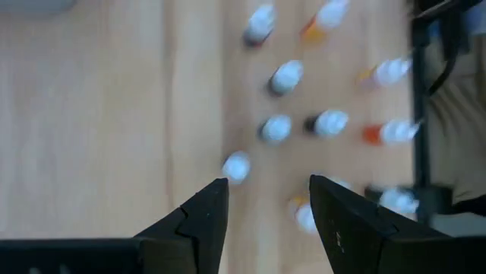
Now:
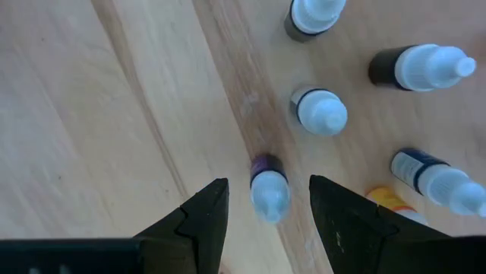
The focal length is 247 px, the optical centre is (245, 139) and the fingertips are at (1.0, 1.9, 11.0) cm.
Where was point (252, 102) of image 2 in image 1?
[234, 123]
